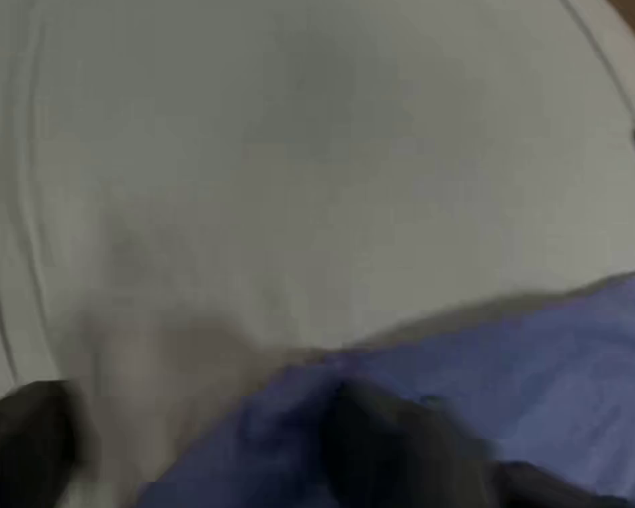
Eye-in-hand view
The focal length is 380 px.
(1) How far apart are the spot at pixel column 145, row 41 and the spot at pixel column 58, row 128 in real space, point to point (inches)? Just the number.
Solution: 2.2
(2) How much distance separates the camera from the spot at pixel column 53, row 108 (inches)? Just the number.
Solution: 4.5
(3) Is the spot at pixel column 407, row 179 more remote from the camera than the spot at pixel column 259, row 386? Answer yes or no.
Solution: yes
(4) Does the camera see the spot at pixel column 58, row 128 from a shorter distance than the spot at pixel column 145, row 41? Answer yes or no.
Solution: yes
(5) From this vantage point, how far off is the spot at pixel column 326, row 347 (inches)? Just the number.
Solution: 5.0
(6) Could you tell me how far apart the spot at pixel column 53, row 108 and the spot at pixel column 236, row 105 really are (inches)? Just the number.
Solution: 2.9
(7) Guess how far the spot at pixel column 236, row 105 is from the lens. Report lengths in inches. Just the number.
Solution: 5.5
